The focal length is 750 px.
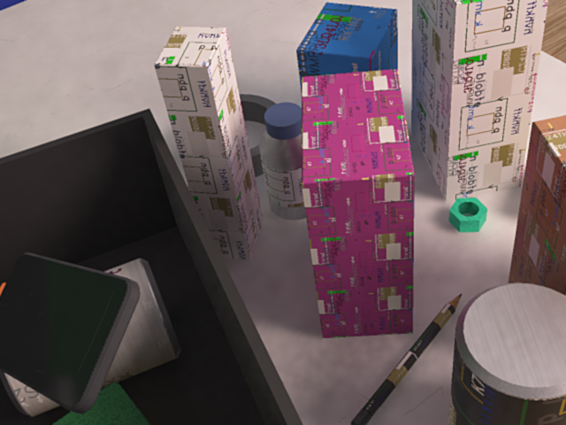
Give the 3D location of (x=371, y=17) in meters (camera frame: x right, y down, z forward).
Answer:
(0.073, -0.161, 0.620)

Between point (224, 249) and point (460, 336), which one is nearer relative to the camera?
point (460, 336)

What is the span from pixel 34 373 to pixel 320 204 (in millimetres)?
184

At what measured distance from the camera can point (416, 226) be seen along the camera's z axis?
607mm

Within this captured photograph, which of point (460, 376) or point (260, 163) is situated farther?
point (260, 163)

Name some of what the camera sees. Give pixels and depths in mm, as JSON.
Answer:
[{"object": "phone", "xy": [58, 328], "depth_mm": 410}, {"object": "box", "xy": [359, 202], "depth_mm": 442}, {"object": "bottle", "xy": [283, 160], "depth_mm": 582}]

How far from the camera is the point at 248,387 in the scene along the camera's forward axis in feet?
1.695

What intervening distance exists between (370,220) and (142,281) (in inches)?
6.19

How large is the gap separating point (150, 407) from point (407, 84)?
404 millimetres

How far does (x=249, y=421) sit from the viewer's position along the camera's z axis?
0.498 m

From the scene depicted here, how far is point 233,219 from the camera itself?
56.9 centimetres

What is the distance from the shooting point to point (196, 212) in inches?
18.70

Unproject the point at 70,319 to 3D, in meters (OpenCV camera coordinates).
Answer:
(-0.114, 0.057, 0.406)

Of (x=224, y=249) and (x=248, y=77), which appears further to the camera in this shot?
(x=248, y=77)

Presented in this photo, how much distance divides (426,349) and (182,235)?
0.713ft

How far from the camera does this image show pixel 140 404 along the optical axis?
51.8cm

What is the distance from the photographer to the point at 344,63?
59.2 cm

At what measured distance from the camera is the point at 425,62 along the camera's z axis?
23.43 inches
